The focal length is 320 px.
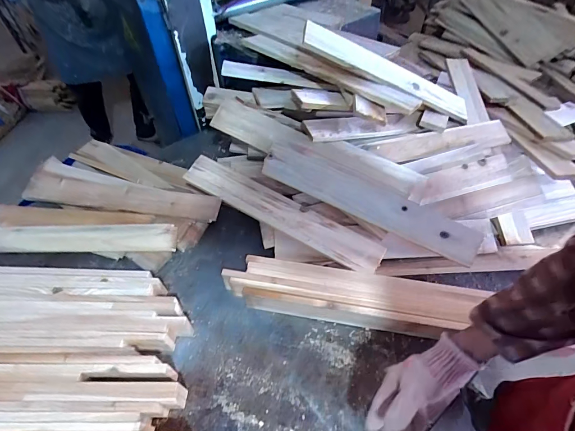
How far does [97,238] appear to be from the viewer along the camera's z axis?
2.322 ft

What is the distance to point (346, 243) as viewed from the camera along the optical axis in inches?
26.68

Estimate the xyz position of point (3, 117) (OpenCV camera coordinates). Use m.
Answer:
(-1.897, -0.655, 2.108)

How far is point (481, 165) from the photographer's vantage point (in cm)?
73.8

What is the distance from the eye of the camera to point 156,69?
996 mm

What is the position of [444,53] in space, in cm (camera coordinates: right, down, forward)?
(60.5, -62.7, 121.6)

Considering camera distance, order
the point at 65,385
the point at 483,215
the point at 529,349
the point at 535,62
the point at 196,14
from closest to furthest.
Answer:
the point at 529,349
the point at 65,385
the point at 483,215
the point at 196,14
the point at 535,62

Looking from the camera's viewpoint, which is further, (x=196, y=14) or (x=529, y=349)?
(x=196, y=14)

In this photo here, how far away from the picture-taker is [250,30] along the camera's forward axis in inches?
37.77

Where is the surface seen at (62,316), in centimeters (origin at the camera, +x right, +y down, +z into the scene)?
(-42.7, 19.1, 59.8)

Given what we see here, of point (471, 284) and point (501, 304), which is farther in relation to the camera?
point (471, 284)

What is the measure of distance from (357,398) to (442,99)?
73.7cm

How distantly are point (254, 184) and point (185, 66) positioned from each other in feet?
1.59

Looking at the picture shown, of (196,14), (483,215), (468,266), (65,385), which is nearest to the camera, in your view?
(65,385)

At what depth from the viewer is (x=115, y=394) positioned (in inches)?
20.27

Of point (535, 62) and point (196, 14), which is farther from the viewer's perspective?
point (535, 62)

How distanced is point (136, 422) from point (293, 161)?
1.840 feet

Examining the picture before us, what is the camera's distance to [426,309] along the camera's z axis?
0.58 meters

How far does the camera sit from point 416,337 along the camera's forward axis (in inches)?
24.33

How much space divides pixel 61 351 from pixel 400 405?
0.57m

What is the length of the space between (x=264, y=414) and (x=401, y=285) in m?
0.34

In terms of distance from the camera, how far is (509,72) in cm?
111.0

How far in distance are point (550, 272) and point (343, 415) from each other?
1.261 feet
